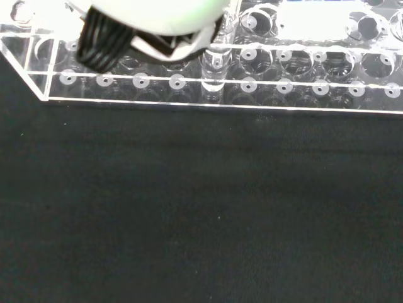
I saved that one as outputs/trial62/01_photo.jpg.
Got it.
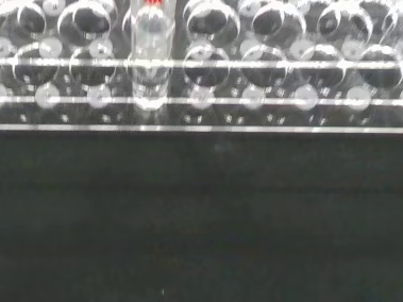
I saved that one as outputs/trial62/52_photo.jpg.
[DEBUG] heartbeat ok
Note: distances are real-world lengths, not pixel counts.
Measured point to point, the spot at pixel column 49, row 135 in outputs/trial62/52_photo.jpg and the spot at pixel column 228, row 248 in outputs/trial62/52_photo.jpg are 9.6cm apart.
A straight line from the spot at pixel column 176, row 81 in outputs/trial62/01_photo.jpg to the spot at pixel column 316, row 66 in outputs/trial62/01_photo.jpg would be 9.2cm long.
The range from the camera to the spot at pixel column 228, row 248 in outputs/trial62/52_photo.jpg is 28.6cm.
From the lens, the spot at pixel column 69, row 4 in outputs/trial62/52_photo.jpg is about 27.6cm away.
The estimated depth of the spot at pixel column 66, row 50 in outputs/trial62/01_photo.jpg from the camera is 24.5cm.
